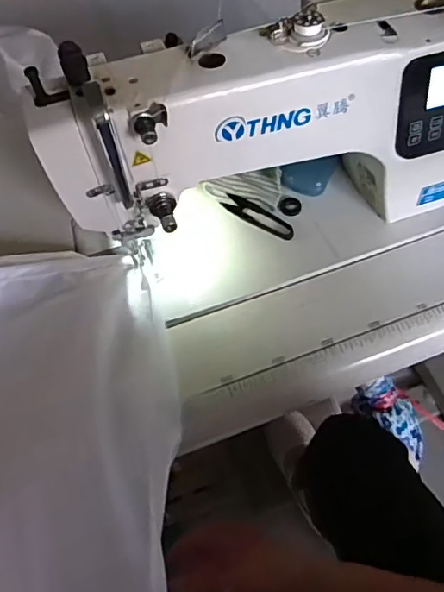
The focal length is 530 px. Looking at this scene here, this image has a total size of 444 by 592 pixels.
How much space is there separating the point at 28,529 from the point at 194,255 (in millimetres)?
293

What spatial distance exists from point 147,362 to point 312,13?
0.34 metres

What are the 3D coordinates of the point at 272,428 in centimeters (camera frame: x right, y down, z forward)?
(10.4, 25.9, 112.8)

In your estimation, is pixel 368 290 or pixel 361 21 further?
pixel 368 290

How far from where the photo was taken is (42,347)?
53.2 cm

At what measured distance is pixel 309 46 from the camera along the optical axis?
0.42 m

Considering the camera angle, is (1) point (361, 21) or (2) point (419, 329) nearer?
(1) point (361, 21)

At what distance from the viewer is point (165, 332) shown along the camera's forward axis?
0.53 metres

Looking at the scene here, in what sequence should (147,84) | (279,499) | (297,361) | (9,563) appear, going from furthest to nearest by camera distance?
(279,499) > (297,361) > (9,563) > (147,84)

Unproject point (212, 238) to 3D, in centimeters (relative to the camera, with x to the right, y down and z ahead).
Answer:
(-1.0, -6.8, 61.0)

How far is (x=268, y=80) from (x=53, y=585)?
16.49 inches

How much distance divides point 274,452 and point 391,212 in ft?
2.24

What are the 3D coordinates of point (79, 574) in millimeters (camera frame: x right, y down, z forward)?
(-104, 201, 440)

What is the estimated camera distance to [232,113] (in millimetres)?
414

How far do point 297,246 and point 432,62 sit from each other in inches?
9.60

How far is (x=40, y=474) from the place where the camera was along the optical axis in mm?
482

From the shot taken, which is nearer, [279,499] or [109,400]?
[109,400]

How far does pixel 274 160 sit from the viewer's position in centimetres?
46.8

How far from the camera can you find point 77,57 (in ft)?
1.28

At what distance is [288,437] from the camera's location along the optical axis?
1.13 meters

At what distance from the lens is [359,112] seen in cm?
44.5

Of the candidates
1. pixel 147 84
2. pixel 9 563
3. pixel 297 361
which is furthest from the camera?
pixel 297 361

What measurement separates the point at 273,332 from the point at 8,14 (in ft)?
8.01
